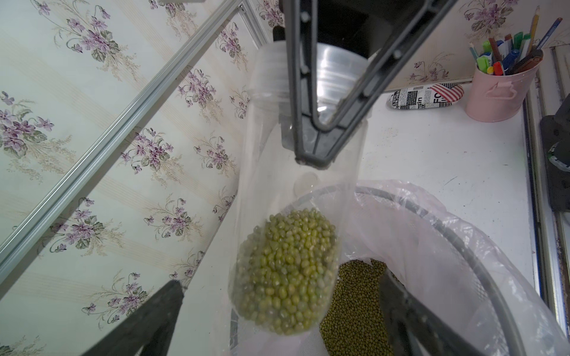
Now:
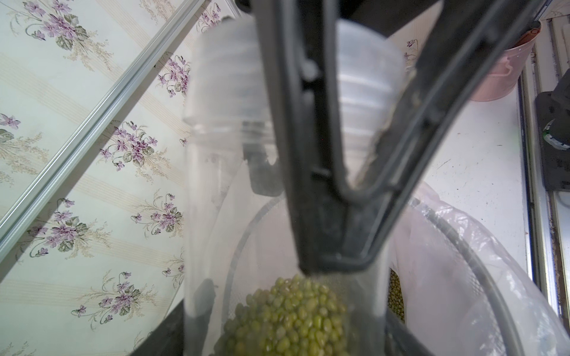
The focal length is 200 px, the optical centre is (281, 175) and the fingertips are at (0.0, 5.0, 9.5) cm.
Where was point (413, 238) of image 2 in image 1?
[421, 247]
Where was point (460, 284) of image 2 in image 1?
[466, 290]
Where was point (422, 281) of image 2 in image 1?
[429, 287]
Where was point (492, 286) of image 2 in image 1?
[496, 290]
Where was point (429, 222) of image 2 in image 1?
[436, 232]
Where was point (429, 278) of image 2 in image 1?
[436, 284]
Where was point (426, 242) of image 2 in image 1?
[433, 250]
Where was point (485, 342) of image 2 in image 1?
[489, 342]
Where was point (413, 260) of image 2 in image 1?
[421, 267]
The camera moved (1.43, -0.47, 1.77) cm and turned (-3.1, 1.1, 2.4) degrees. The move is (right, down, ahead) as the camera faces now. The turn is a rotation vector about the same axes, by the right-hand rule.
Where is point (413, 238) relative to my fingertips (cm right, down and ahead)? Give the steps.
In image 1: (421, 247)
Lens distortion: small
With the camera's turn undone = (421, 247) rotated by (3.1, -1.1, -2.4) degrees = (416, 229)
Parallax in y = 229 - 238 = -9 px, too small to triangulate
Depth by eye ≈ 17.8 cm
Right of the camera ≈ 11.8 cm
Down from the camera ≈ 5.3 cm
From the fingertips = (right, down, depth) - fingertips = (11.8, 5.3, 17.8) - (0.0, 5.0, 9.5) = (11.8, 0.3, 8.3) cm
Would the fingertips close on that exact spot? no
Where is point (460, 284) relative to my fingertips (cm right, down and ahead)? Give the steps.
In image 1: (466, 290)
Lens distortion: small
With the camera's turn undone = (466, 290) rotated by (3.1, -1.1, -2.4) degrees = (458, 267)
Parallax in y = 267 - 284 = -17 px
Pixels from centre = 267 - 175 = 92 px
Depth = (focal length × move down - pixels from centre × move ahead) / parallax = (200 × (-0.47) - 92 × 1.77) / (-17) = (-94 - 162.84) / (-17) = -256.84 / (-17) = 15.1 cm
Right of the camera ≈ 13.6 cm
Down from the camera ≈ 7.7 cm
From the fingertips = (right, down, depth) - fingertips = (13.6, 7.7, 15.1) - (0.0, 5.0, 9.5) = (13.6, 2.7, 5.6) cm
Would the fingertips close on that exact spot? no
